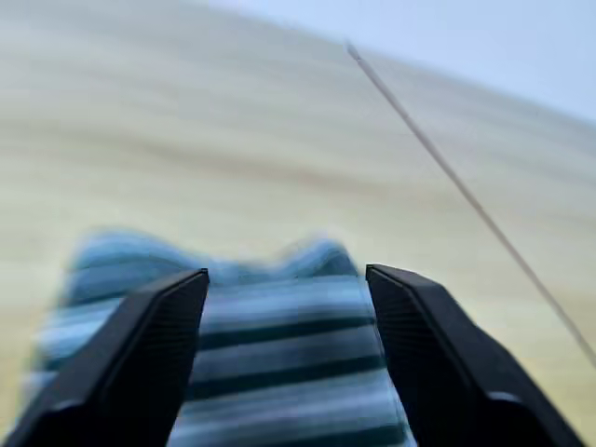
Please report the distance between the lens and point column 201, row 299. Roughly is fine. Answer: Measured from the camera, point column 201, row 299 is 10 cm away.
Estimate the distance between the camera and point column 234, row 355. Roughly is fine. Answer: From the viewpoint of this photo, point column 234, row 355 is 12 cm away.
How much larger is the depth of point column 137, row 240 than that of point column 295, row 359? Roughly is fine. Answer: The camera's distance to point column 137, row 240 is greater than its distance to point column 295, row 359 by 2 cm.
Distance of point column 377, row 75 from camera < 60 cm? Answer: Yes
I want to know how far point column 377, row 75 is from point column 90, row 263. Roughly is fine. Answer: Point column 377, row 75 and point column 90, row 263 sit about 42 cm from each other.
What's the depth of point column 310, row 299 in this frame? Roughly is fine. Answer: Judging by eye, point column 310, row 299 is 14 cm from the camera.
